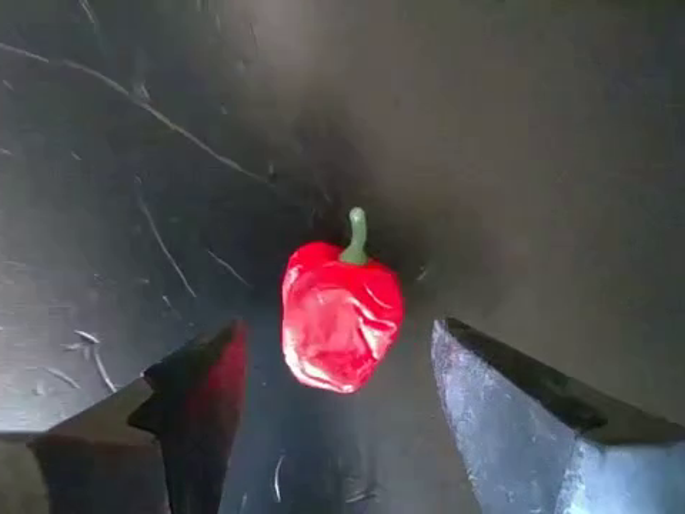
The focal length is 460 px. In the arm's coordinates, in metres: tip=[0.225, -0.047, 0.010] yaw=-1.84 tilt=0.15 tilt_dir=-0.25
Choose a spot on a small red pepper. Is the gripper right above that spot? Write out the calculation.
Small red pepper: pixel (340, 314)
Spot straight below the gripper: (345, 341)
Gap right in the image ≈ -0.002 m
Gap up in the image ≈ 0.012 m
Image right, in the arm's axes = (cos(yaw), sin(yaw)) = (cos(-1.84), sin(-1.84)) = (-0.266, -0.964)
Image up, in the arm's axes = (-sin(yaw), cos(yaw)) = (0.964, -0.266)
Move = gap right * image right + gap up * image up = -0.002 * (-0.266, -0.964) + 0.012 * (0.964, -0.266) = (0.012, -0.001) m
Goal = tip + move = (0.225, -0.047) + (0.012, -0.001) = (0.237, -0.048) m
Length of the move = sqrt(0.012^2 + (-0.001)^2) = 0.012 m
Lined up (within 0.02 m)? 0.012 < 0.02, so yes
